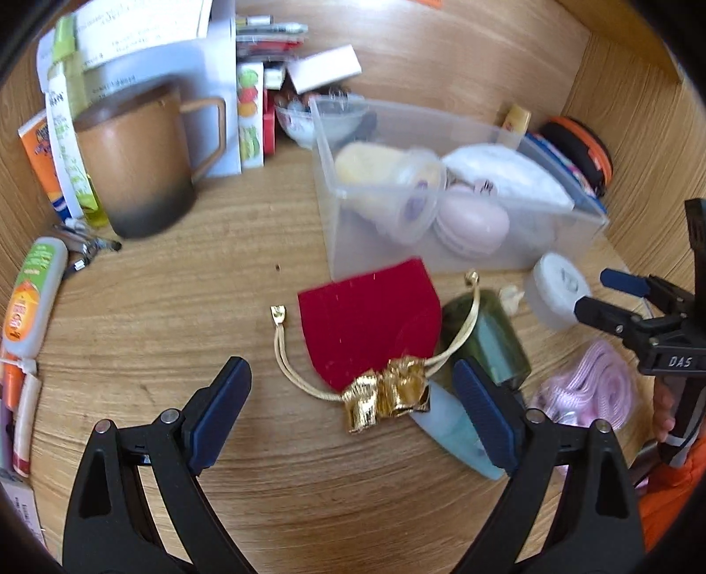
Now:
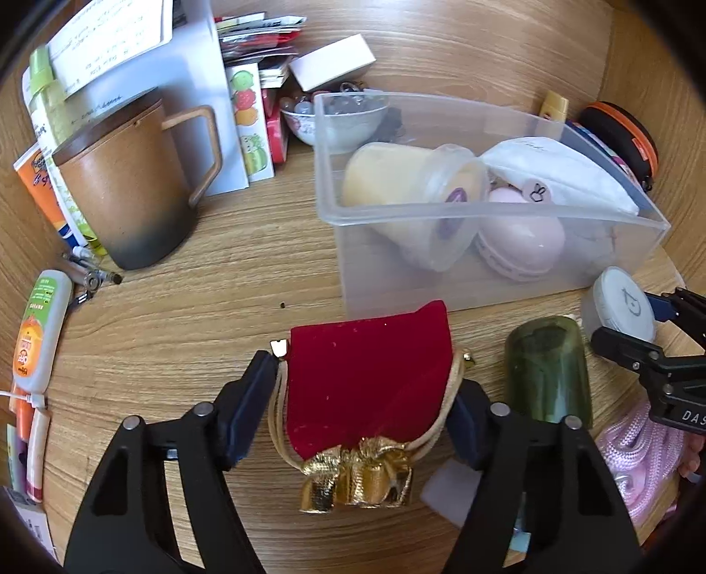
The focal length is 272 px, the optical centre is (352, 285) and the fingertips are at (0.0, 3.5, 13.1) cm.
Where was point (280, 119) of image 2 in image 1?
[274, 114]
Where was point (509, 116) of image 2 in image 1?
[473, 126]
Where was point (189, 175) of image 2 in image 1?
[192, 157]
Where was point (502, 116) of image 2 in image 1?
[467, 126]
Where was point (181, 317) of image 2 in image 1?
[185, 277]
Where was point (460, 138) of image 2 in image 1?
[427, 142]
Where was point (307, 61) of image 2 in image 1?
[302, 65]
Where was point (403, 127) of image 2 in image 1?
[378, 130]
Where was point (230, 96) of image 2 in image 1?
[237, 90]
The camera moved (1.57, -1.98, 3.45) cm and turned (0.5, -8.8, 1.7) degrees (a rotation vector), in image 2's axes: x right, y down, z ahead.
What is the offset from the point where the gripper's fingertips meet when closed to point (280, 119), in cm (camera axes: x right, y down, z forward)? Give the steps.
In image 1: (274, 114)
Lens distortion: too large to triangulate
Depth ≈ 19.4 cm
Right of the camera ≈ -6.1 cm
Down from the camera ≈ -14.1 cm
Offset = (right, down, depth) − fingertips = (-6.1, -14.1, 19.4) − (0.0, 3.5, 13.1) = (-6.1, -17.6, 6.3) cm
Between the fingers? no
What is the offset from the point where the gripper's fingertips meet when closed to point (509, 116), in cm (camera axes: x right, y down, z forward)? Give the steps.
In image 1: (473, 126)
Lens distortion: too large to triangulate
Depth ≈ 18.2 cm
Right of the camera ≈ 14.4 cm
Down from the camera ≈ -15.5 cm
Offset = (right, down, depth) − fingertips = (14.4, -15.5, 18.2) − (0.0, 3.5, 13.1) = (14.4, -19.0, 5.1) cm
Between the fingers? no
